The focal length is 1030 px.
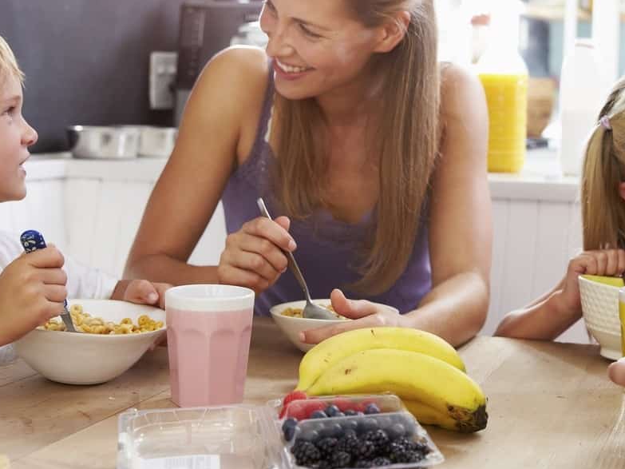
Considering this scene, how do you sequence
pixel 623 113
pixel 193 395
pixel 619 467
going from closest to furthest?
pixel 619 467
pixel 193 395
pixel 623 113

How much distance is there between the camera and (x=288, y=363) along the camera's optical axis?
51.9 inches

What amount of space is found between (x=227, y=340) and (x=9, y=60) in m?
0.63

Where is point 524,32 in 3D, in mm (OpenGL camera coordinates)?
(1371, 1305, -6497)

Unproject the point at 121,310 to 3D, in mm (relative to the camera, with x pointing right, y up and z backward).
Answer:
(-240, -95, -1354)

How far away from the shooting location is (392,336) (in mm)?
1102

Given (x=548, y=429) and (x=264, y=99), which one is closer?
(x=548, y=429)

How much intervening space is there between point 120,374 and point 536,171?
1.59 m

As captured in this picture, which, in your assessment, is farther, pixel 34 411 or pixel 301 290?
pixel 301 290

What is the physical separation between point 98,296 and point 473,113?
0.70 metres

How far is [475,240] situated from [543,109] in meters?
1.68

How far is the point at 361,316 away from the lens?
1.31m

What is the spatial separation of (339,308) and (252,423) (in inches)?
14.7

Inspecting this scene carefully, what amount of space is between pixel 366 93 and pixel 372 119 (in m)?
0.05

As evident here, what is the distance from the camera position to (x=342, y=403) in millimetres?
921

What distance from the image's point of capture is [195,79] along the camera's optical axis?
116 inches

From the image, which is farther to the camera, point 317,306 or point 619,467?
point 317,306

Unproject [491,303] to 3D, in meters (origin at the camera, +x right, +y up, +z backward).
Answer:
(0.43, -0.16, -2.45)

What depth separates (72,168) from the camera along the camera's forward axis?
2.57 metres

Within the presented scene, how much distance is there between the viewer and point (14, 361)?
4.56 feet

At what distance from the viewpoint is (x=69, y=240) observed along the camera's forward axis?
2637 millimetres

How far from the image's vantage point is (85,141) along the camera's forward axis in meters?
2.60

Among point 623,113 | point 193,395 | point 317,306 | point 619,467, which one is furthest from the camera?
point 623,113
